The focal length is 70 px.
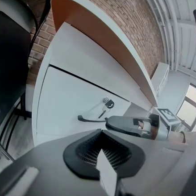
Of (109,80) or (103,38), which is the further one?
(109,80)

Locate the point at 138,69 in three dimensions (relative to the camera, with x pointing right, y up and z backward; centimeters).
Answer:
(9.1, 6.4, -13.2)

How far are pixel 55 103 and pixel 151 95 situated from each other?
1.217 feet

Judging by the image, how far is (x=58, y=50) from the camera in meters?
0.09

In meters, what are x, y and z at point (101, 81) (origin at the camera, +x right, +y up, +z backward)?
(0.010, 0.041, -0.165)

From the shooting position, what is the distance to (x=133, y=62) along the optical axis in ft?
0.38

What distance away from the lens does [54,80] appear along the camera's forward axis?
0.11m

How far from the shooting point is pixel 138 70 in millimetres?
135

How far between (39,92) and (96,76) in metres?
0.13

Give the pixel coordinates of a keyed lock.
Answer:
(108, 101)

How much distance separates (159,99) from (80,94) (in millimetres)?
2956

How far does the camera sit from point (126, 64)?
0.471 feet

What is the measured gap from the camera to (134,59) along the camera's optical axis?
3.99 inches

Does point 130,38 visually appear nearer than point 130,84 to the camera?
No

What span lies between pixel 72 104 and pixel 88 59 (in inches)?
4.16

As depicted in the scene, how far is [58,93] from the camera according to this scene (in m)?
0.13

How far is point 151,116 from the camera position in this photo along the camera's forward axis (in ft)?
0.43

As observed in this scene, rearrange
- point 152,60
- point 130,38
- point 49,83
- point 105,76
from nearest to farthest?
point 49,83
point 105,76
point 130,38
point 152,60
